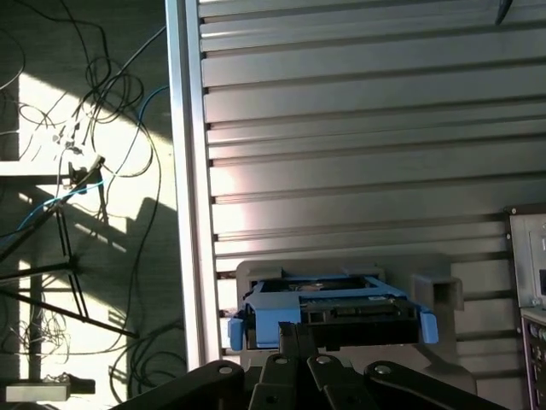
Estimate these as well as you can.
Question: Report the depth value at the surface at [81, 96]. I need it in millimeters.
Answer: 1224 mm

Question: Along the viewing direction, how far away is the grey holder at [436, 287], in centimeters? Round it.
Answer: 33 cm

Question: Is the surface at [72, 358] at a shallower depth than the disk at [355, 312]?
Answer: No

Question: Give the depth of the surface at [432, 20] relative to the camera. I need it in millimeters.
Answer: 359 mm

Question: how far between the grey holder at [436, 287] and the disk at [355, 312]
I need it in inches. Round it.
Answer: 7 in

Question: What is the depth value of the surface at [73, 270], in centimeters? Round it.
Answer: 120 cm

